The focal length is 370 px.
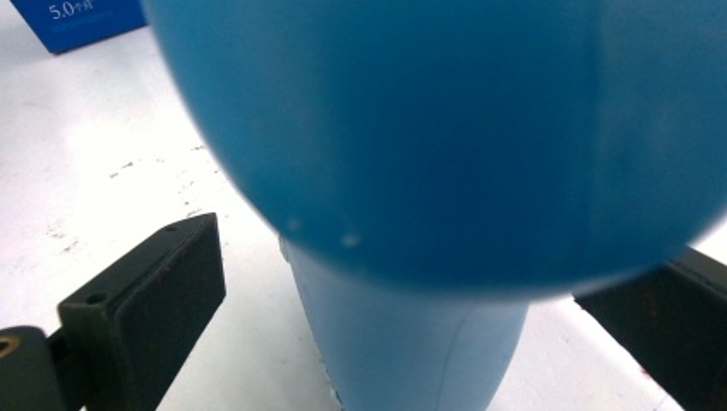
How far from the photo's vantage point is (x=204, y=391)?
15.2 cm

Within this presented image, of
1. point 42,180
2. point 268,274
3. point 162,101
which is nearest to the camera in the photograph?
point 268,274

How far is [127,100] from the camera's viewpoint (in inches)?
11.02

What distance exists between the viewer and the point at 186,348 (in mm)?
78

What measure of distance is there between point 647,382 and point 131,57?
1.343 ft

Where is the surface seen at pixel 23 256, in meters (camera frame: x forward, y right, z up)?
(0.197, -0.181, -0.027)

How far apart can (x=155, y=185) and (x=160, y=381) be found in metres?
0.18

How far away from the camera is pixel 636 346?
7.6 centimetres

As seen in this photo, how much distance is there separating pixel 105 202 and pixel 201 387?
5.19 inches

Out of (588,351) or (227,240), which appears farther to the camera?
(227,240)

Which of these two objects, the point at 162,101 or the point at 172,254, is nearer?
the point at 172,254

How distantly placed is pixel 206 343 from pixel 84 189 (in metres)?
0.14

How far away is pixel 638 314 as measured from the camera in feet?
0.25

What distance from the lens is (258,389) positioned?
0.15 metres

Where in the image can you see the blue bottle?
(444, 146)

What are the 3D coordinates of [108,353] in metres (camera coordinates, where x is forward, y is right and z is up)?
(0.059, -0.040, -0.024)

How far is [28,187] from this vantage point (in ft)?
0.75

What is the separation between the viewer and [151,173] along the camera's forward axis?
0.758ft
